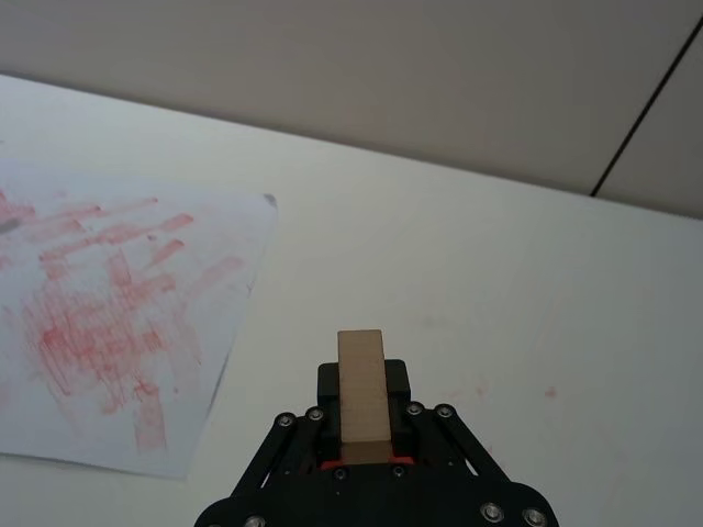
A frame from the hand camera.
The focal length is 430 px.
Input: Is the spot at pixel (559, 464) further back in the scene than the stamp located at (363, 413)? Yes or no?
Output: yes
